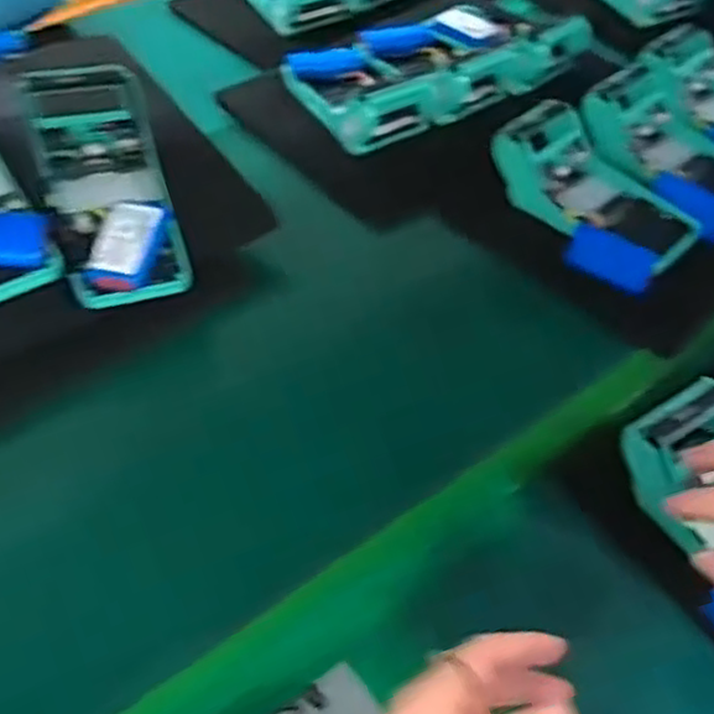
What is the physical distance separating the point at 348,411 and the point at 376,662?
9.67 inches

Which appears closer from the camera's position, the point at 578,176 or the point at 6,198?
the point at 6,198

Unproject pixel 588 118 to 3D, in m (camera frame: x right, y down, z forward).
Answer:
(0.206, -0.209, 0.655)

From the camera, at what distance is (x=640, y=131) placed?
0.679m

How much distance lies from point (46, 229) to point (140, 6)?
0.509 m

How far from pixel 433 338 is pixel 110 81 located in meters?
0.306

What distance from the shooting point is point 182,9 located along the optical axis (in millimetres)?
956

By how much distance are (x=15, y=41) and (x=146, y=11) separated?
6.13 inches

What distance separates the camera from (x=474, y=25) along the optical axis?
79.0 centimetres

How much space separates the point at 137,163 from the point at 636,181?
15.99 inches

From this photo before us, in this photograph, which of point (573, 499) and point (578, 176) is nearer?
point (573, 499)

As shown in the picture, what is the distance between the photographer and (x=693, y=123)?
26.68 inches

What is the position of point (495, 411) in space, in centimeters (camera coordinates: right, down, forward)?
(12.2, 4.7, 64.2)

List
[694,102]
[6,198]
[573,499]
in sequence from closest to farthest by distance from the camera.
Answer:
[573,499], [6,198], [694,102]

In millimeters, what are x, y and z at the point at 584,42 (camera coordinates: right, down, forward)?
(238, -323, 774)

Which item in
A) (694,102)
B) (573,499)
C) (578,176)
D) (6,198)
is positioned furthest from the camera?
(694,102)

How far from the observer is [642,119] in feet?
2.230

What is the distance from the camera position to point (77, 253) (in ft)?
1.889

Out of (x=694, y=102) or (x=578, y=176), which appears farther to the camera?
(x=694, y=102)

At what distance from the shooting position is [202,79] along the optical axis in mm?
878

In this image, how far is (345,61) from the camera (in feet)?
2.537

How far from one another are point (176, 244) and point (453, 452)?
11.05 inches

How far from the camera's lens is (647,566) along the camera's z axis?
18.15 inches
